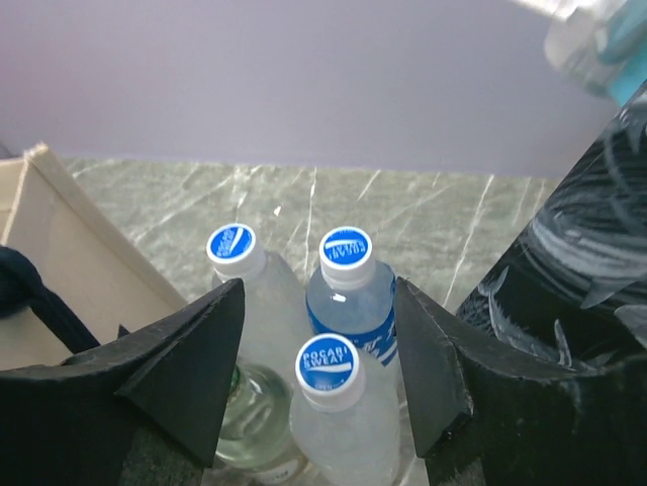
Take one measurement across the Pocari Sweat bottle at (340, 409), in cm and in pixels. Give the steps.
Actual size ≈ 6.0 cm
Endpoints: (290, 409), (398, 409)
Apparent size = 398 - 290 = 108 px
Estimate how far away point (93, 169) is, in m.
0.647
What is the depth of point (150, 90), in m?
0.548
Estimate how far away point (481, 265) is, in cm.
44.0
